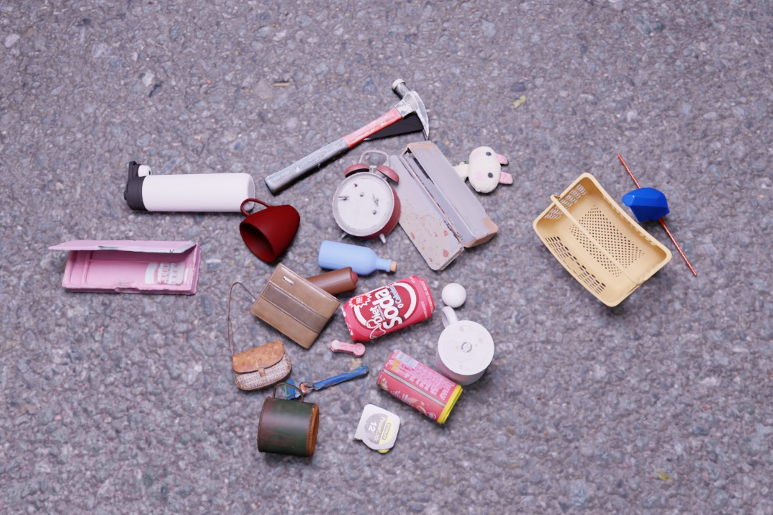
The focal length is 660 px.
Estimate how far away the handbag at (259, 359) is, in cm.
109.9
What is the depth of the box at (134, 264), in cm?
111.9
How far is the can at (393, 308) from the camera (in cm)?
107.6
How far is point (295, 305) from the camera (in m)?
1.07
